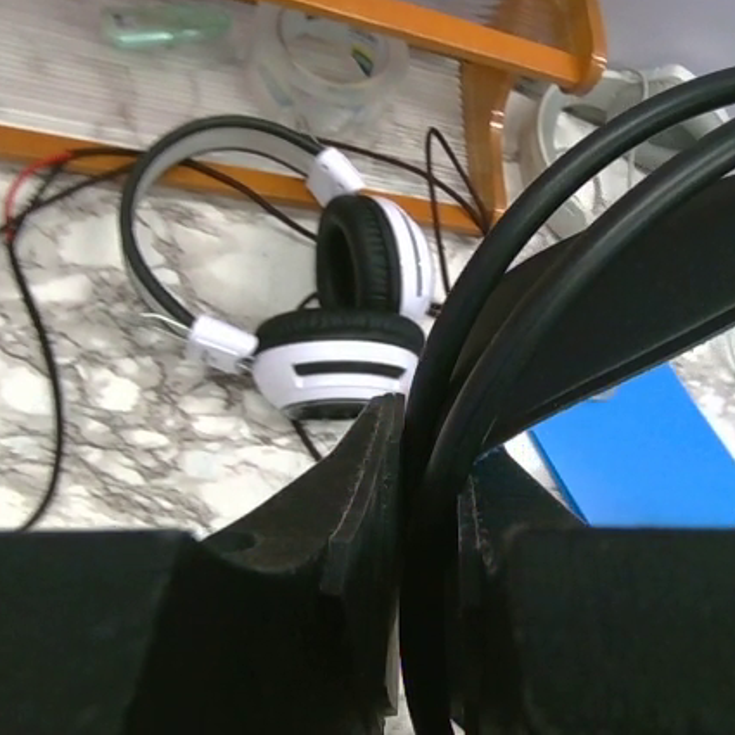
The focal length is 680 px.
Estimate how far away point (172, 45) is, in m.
0.472
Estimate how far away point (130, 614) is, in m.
0.032
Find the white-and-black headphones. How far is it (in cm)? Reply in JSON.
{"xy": [319, 362], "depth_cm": 36.8}
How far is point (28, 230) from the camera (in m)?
0.407
